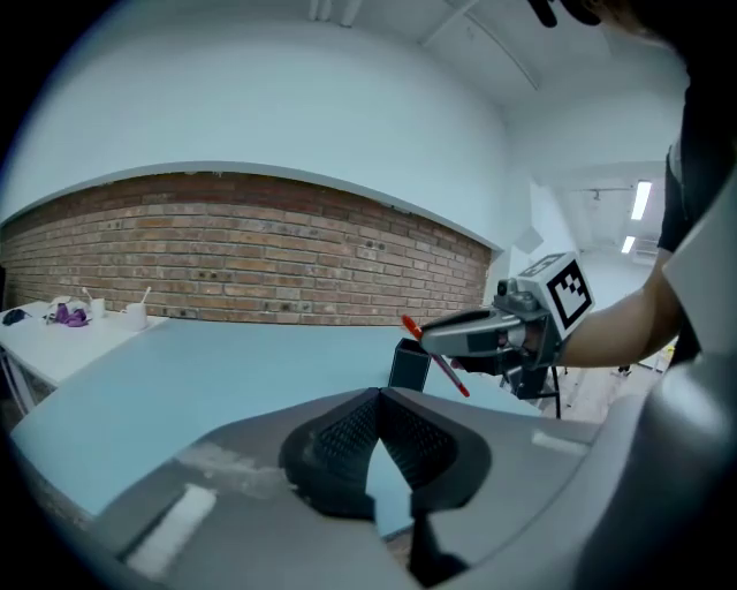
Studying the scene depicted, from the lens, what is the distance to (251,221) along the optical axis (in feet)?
2.006

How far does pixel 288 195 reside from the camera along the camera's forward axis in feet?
2.129

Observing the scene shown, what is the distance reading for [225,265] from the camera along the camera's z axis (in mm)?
597

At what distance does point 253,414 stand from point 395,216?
96.4 cm

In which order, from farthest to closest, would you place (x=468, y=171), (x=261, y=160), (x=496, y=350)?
(x=468, y=171) > (x=261, y=160) > (x=496, y=350)

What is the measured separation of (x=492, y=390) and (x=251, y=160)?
1.106 meters

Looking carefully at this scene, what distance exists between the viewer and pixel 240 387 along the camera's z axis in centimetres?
30.6

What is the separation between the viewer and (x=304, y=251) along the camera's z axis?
0.727m

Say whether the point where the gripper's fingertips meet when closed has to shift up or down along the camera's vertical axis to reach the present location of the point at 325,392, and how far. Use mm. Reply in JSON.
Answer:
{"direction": "down", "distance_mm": 158}

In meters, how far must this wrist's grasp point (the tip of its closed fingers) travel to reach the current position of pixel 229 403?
0.353

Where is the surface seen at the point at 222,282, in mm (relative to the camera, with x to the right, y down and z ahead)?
(-626, -71, 603)

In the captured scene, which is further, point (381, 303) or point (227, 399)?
point (381, 303)

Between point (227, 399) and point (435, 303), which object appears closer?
point (227, 399)

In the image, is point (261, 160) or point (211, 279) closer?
point (261, 160)

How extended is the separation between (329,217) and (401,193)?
13.68 inches

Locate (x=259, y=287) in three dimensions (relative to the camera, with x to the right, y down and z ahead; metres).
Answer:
(-0.479, -0.052, 0.673)

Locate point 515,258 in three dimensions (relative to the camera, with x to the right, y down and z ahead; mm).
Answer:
(1128, -322, 1119)

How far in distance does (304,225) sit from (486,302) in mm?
1399

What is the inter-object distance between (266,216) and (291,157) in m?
0.261

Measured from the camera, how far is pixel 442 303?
3.639 feet

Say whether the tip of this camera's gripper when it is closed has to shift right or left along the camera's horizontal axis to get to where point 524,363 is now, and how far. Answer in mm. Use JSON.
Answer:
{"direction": "right", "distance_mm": 160}

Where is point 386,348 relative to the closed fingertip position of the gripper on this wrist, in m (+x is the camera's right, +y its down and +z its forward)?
(0.050, 0.135, 0.544)

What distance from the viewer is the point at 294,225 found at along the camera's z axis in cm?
68.7

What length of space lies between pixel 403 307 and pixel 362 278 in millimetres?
304

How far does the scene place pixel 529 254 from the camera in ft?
3.964

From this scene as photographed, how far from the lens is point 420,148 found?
71.4 cm

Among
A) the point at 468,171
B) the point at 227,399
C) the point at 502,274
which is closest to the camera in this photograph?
the point at 227,399
